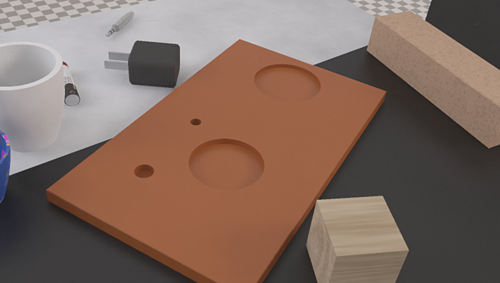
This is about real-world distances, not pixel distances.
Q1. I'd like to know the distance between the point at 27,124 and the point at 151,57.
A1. Approx. 105 millimetres

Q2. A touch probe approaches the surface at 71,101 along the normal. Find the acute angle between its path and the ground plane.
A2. Approx. 0 degrees

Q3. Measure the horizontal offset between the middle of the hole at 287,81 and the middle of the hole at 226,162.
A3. Approx. 103 millimetres

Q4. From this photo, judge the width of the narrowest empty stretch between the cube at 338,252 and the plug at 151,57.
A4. Approx. 163 millimetres

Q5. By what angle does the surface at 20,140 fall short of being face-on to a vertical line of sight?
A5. Approx. 74 degrees

